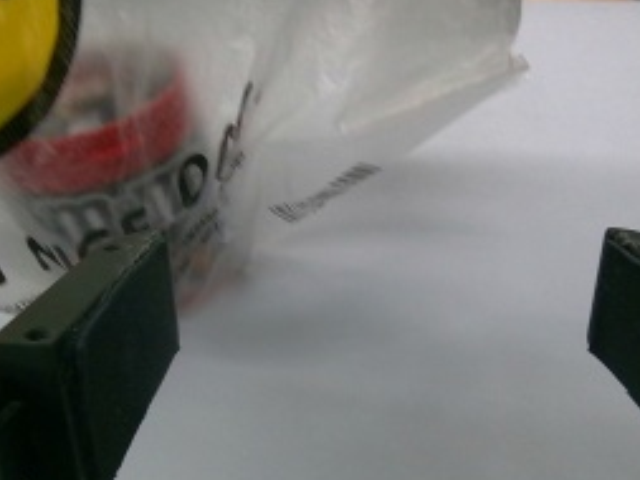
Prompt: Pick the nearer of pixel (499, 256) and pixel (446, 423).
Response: pixel (446, 423)

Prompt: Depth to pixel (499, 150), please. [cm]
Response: 24.4

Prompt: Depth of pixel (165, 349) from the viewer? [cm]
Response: 10.5

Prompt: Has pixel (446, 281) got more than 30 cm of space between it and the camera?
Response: No.

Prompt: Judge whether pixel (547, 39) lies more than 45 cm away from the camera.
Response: No.

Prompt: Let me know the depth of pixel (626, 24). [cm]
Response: 33.3

